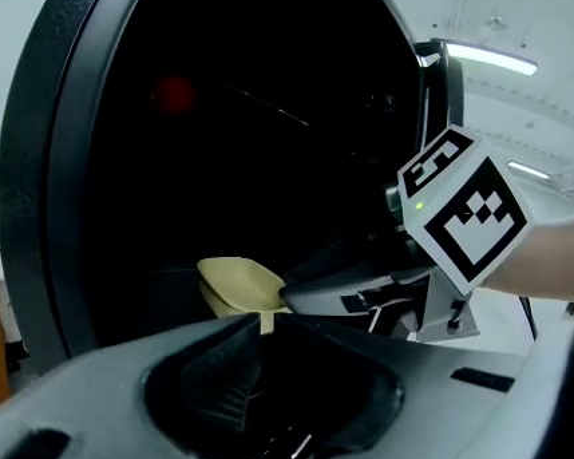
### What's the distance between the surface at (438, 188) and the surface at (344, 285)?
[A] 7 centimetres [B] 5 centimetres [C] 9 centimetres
[C]

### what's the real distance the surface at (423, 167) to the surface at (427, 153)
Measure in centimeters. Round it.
2 centimetres

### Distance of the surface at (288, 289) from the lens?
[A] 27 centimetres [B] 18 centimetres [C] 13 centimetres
[B]

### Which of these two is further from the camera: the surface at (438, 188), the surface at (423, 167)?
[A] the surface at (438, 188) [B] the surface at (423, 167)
[B]

